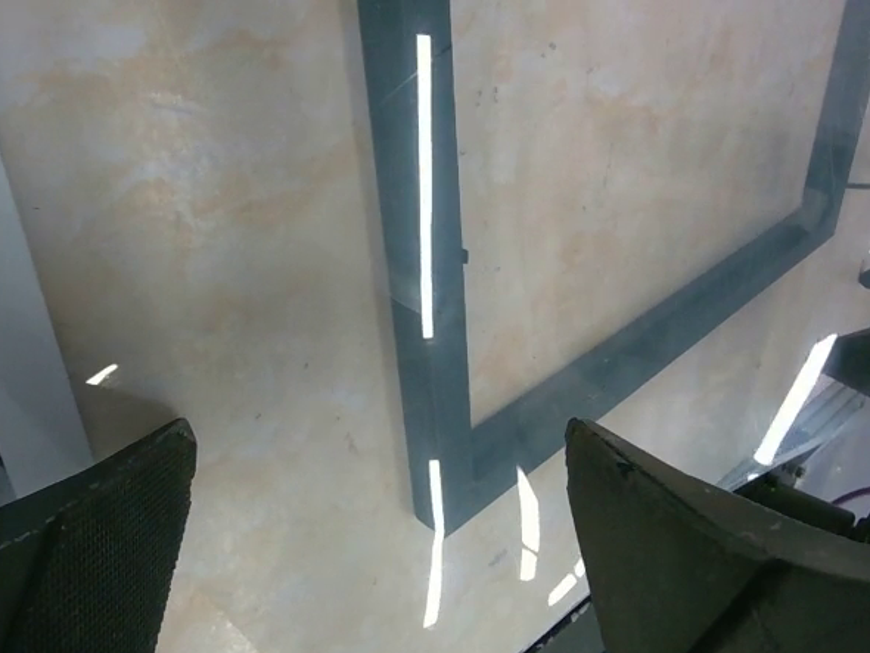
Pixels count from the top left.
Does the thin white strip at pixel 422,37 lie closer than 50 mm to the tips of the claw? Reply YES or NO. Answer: NO
